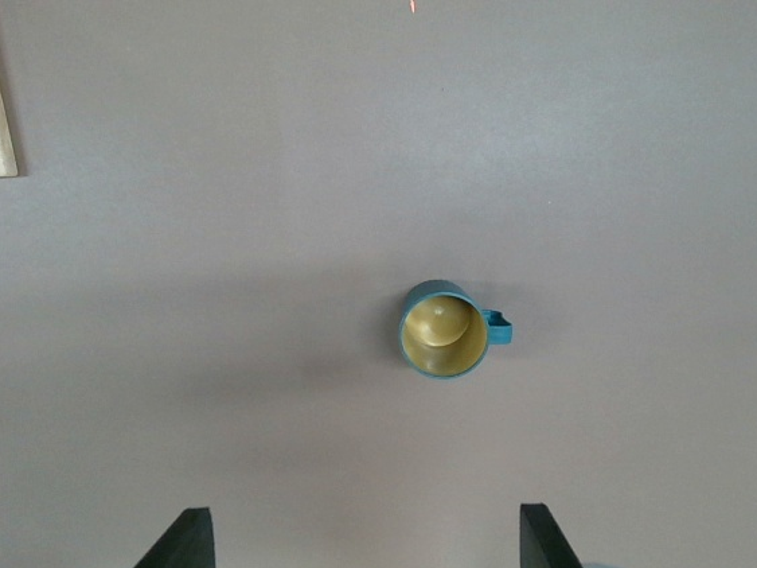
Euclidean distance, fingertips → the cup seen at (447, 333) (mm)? 405
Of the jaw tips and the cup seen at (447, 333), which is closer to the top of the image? the cup seen at (447, 333)
